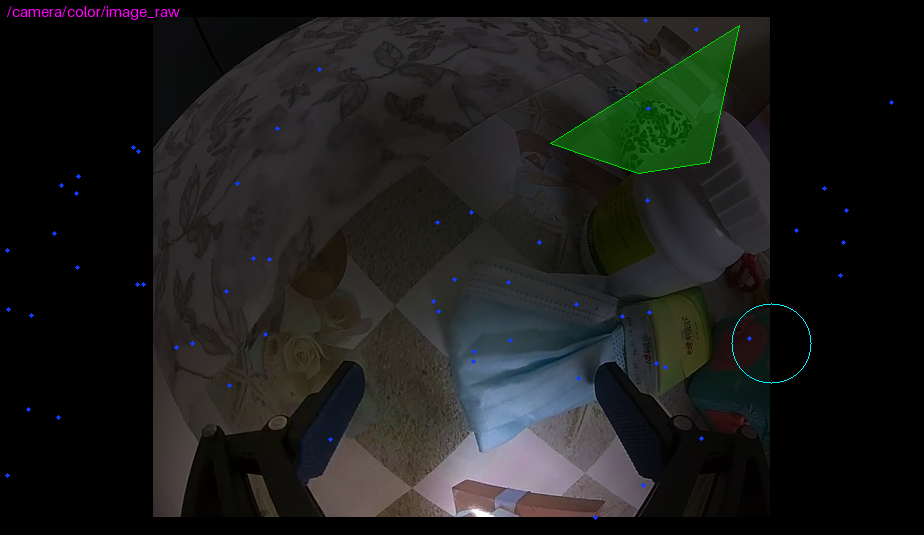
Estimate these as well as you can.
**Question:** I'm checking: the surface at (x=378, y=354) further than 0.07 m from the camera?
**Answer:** Yes

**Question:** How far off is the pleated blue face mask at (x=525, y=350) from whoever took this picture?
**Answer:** Approximately 0.100 m

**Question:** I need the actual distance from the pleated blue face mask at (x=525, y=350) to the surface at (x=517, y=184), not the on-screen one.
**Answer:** Approximately 0.092 m

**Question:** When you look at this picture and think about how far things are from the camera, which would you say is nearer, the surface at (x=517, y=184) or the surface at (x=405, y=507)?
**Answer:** The surface at (x=405, y=507)

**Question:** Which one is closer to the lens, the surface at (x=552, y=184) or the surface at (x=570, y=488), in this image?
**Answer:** The surface at (x=570, y=488)

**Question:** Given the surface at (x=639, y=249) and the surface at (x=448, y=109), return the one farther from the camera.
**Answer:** The surface at (x=448, y=109)

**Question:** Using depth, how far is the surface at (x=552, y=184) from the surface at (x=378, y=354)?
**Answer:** Approximately 0.130 m

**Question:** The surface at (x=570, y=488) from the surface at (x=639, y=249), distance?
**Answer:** Approximately 0.125 m

